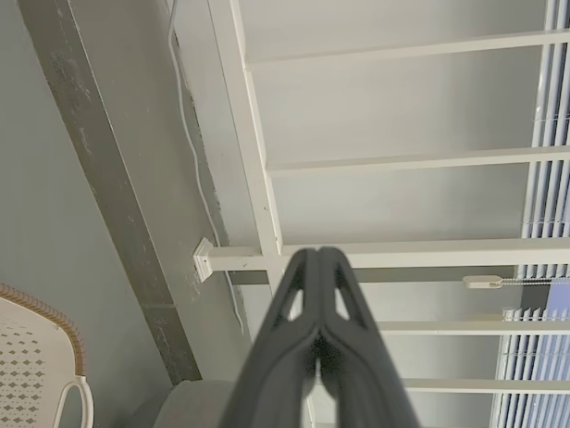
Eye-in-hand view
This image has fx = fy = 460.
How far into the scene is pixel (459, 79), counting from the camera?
93.8 centimetres
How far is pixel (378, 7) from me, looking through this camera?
89.8 centimetres
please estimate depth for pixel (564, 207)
90.4 centimetres
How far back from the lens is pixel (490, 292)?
110.1 centimetres
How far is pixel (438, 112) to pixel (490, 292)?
46.7 centimetres
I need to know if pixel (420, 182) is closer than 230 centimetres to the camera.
yes
